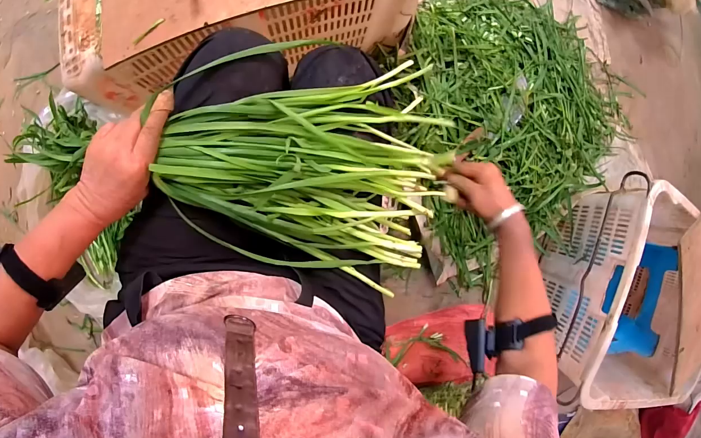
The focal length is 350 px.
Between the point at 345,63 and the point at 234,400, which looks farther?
the point at 345,63

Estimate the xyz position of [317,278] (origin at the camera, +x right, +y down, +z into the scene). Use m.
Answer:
(-0.035, 0.064, 0.374)

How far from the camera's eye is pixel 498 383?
28.6 cm

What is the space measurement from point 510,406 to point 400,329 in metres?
0.570

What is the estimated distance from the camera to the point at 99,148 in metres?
0.265

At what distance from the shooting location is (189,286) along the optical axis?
0.313 meters

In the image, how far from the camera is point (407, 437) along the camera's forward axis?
19.5cm

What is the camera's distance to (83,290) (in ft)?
2.131

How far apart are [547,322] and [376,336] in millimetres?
213

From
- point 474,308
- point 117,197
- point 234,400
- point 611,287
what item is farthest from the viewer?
point 474,308

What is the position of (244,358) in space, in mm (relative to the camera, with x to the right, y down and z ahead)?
(-67, 90, 202)

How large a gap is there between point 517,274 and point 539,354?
0.102 metres

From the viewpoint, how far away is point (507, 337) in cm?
35.9

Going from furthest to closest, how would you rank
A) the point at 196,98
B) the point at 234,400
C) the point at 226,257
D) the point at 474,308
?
the point at 474,308
the point at 226,257
the point at 196,98
the point at 234,400

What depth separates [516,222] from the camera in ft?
1.349

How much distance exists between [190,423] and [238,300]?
148 mm

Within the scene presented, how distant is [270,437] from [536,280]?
1.126 feet

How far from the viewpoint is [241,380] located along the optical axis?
0.188 metres

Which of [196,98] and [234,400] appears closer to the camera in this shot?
[234,400]

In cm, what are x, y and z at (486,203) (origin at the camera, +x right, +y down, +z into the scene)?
(17.7, -2.0, 42.6)

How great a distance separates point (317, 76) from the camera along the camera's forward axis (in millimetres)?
377

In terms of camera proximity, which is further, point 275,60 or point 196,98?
point 275,60

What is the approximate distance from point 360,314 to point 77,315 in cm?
86.8
